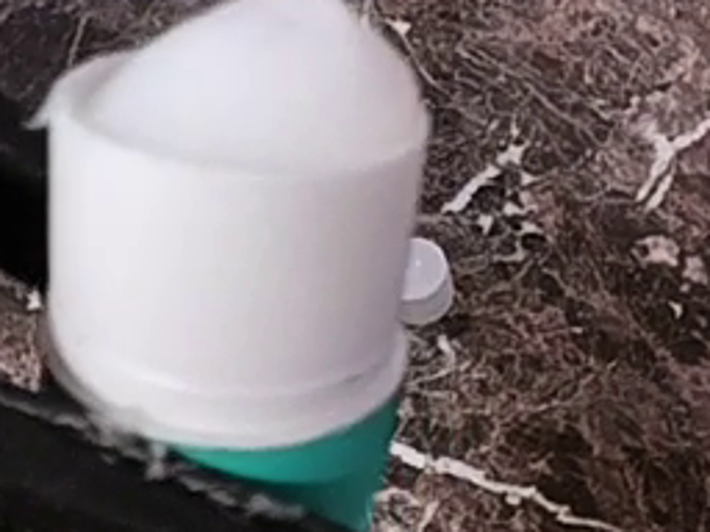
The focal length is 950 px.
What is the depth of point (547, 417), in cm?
29.4
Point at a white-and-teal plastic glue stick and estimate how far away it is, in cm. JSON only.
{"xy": [237, 159], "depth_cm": 4.7}
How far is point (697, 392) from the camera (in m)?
0.282
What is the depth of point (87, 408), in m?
0.053
